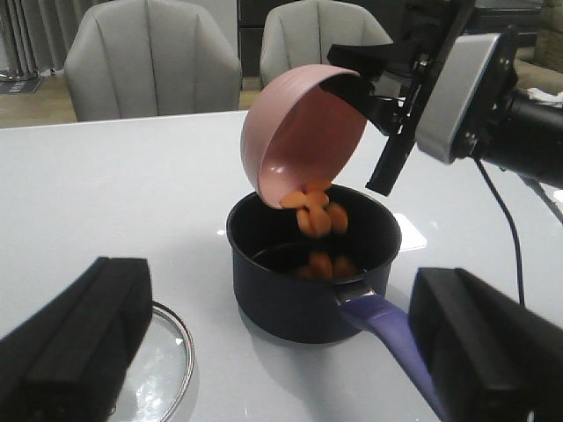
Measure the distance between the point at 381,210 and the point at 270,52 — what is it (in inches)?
37.35

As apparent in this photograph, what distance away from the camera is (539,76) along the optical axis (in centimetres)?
150.4

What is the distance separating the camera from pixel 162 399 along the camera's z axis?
0.356 m

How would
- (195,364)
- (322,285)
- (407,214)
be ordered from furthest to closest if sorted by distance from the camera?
(407,214)
(195,364)
(322,285)

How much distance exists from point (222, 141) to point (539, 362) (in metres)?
0.755

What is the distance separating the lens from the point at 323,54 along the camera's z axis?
1412 millimetres

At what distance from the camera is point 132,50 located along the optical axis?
126.0cm

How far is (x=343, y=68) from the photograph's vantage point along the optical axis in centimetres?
35.0

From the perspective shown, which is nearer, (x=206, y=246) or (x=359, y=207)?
(x=359, y=207)

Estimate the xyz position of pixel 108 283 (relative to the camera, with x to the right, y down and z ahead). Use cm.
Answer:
(-3.5, 1.9, 8.8)

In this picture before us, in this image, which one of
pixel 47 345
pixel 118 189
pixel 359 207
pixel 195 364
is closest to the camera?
pixel 47 345

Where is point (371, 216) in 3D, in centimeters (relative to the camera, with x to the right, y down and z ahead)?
(9.5, 2.7, 46.1)

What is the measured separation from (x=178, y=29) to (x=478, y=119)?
47.13 inches

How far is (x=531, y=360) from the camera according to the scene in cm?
7.2

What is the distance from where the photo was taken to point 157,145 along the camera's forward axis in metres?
0.773

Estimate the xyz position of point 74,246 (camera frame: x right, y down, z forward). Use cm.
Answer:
(-25.1, 6.7, 52.5)

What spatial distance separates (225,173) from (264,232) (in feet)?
0.687

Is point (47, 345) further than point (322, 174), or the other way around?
point (322, 174)

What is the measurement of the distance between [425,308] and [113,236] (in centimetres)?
51.1

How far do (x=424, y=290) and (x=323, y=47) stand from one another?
4.599ft

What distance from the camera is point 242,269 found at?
15.46 inches

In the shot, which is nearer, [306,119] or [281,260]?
[306,119]

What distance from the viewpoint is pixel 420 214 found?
59.4 cm
